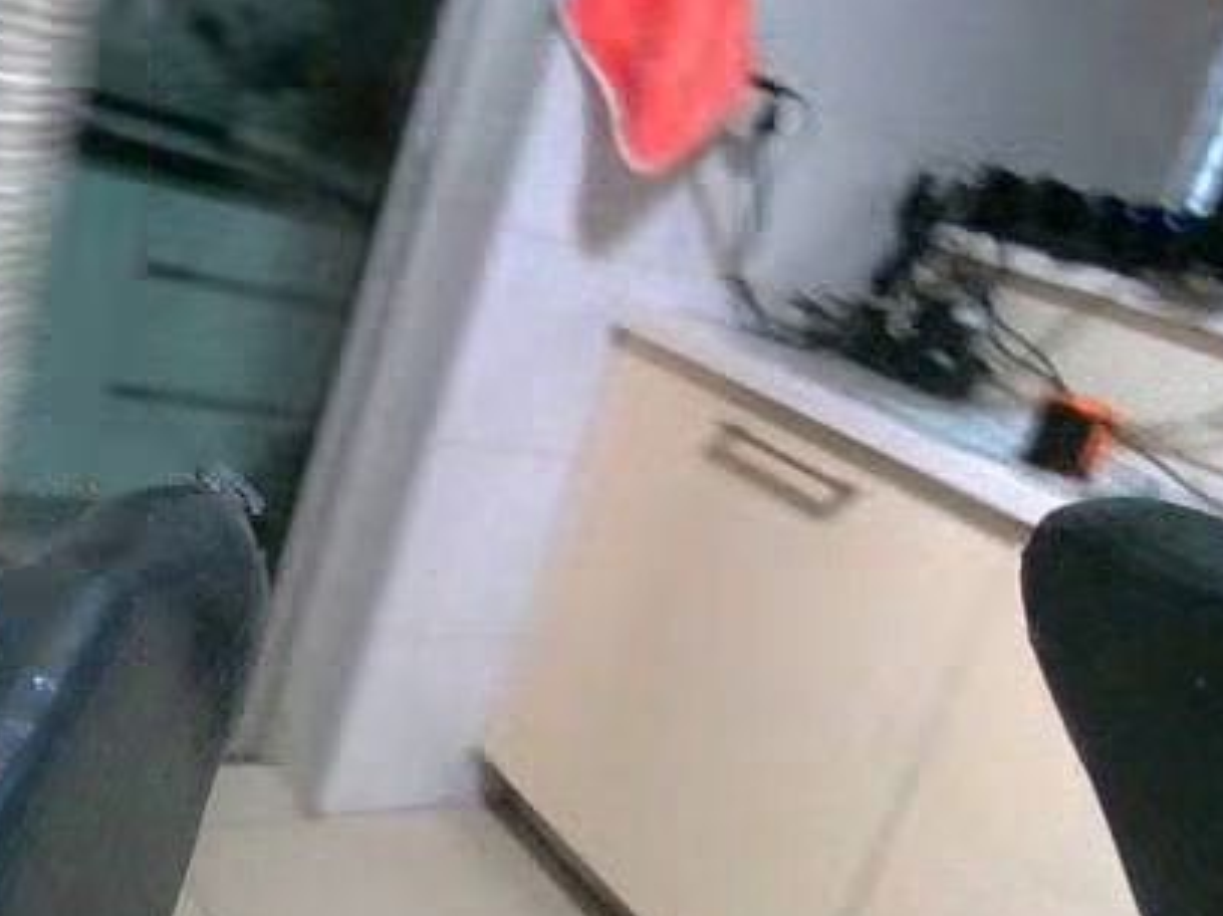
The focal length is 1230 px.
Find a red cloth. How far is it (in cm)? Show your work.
Pixel: (658, 16)
Opposite edges: (587, 70), (747, 0)
Span in the image = sqrt((747 - 587)^2 + (70 - 0)^2) = 175 px
Physical span: about 17.7 cm
Distance = focal length * physical span / span in the image = 1230 * 17.7 / 175 = 124.4 cm
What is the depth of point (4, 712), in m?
0.06
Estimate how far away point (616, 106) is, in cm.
117.1
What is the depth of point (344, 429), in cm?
131.8
